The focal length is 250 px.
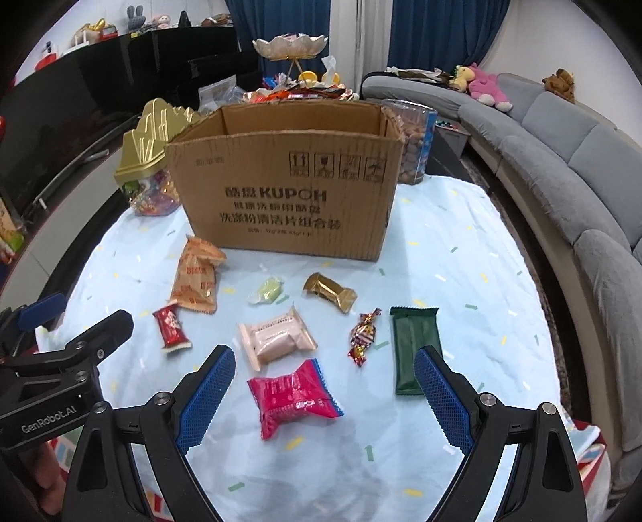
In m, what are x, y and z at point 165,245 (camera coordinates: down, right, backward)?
(-0.045, -0.235, -0.309)

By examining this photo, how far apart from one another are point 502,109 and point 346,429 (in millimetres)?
2424

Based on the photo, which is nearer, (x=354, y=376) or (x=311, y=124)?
(x=354, y=376)

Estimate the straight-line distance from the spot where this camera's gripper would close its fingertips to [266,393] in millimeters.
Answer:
85

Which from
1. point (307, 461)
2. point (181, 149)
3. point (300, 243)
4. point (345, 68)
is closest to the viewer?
point (307, 461)

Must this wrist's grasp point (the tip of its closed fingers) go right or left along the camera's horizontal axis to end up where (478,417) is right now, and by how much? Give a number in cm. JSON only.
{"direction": "right", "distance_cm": 5.0}

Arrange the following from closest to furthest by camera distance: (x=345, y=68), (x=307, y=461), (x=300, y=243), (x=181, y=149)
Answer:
(x=307, y=461) → (x=181, y=149) → (x=300, y=243) → (x=345, y=68)

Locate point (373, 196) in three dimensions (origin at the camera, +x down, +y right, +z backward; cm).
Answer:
(-7.3, 4.5, -21.4)

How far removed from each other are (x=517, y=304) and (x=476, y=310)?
74 mm

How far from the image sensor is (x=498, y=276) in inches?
10.83

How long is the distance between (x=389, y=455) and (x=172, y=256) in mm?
344

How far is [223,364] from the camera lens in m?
0.10

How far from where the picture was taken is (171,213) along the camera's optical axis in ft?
1.17

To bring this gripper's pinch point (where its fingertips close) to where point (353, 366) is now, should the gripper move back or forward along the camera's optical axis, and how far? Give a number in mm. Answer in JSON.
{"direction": "forward", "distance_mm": 83}

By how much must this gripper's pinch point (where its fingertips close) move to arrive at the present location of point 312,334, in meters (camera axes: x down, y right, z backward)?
(0.019, -0.013, -0.103)

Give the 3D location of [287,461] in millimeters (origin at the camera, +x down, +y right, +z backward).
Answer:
(150, -30, -157)

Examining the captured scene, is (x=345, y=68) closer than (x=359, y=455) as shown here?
No

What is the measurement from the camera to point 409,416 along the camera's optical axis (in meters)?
0.18

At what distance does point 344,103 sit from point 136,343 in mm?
388

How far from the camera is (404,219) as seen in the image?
0.34m

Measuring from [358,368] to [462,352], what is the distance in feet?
0.36

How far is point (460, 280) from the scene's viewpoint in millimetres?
271

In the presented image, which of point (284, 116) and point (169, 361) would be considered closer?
point (169, 361)

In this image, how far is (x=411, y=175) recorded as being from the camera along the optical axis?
1.277ft

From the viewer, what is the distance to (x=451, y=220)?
13.53 inches

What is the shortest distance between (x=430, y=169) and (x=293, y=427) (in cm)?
51.9

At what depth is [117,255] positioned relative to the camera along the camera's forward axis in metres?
0.30
